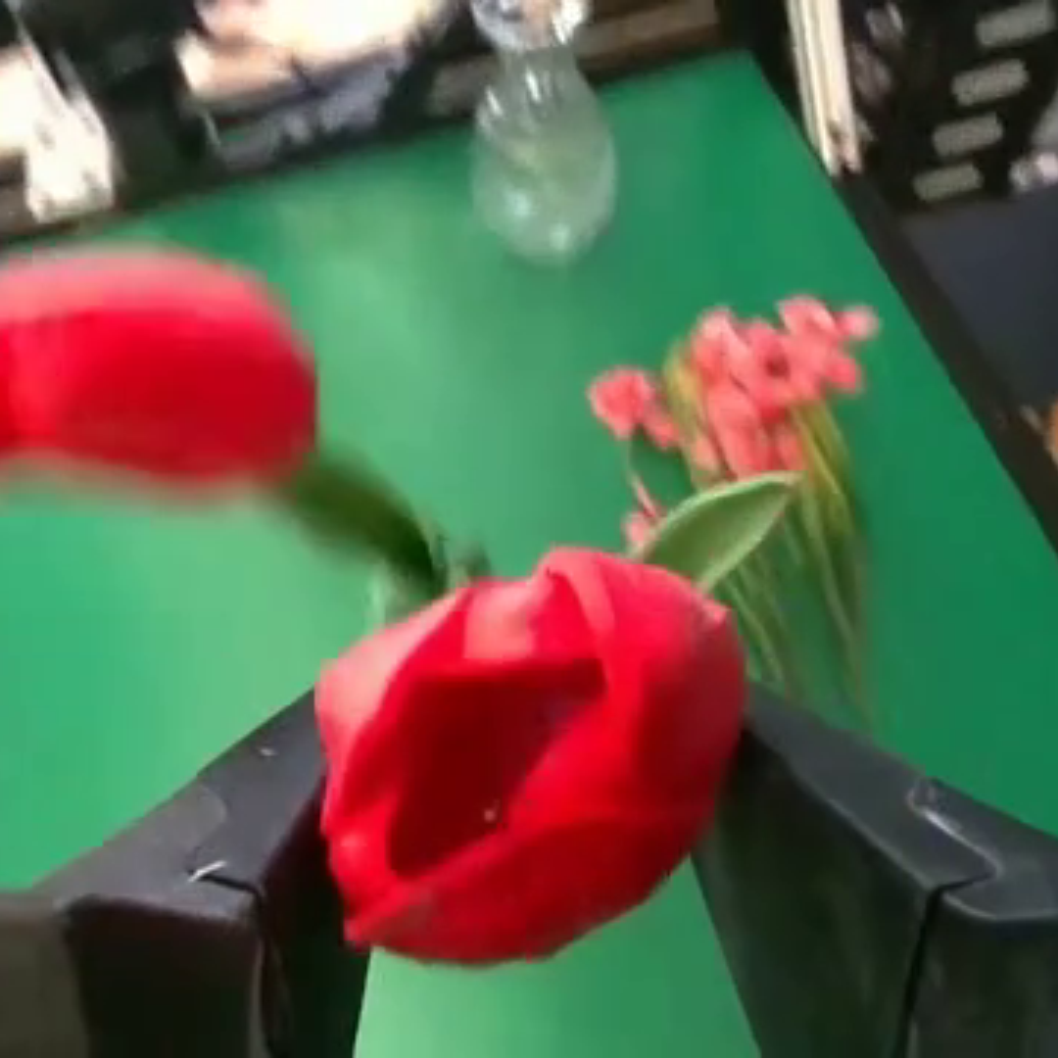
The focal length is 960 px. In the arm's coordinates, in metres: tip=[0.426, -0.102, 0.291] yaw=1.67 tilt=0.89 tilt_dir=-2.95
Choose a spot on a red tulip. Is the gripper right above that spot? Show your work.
Red tulip: pixel (527, 747)
Where the gripper would land: (564, 980)
Error right in the picture ≈ 0.000 m
Error up in the picture ≈ -0.017 m (measured in the arm's xy plane; from this camera angle, the point appears above the landing spot)
Picture right, in the arm's axes = (cos(yaw), sin(yaw)) = (cos(1.67), sin(1.67)) = (-0.099, 0.995)
Picture up, in the arm's axes = (-sin(yaw), cos(yaw)) = (-0.995, -0.099)
Move = error right · picture right + error up · picture up = 0.000 · (-0.099, 0.995) + (-0.017) · (-0.995, -0.099) = (0.017, 0.002) m
New position = tip + move = (0.426, -0.102) + (0.017, 0.002) = (0.443, -0.100) m
Distance to move = √(0.017² + 0.002²) = 0.017 m
Lined up (within 0.02 m)? 0.017 < 0.02, so yes
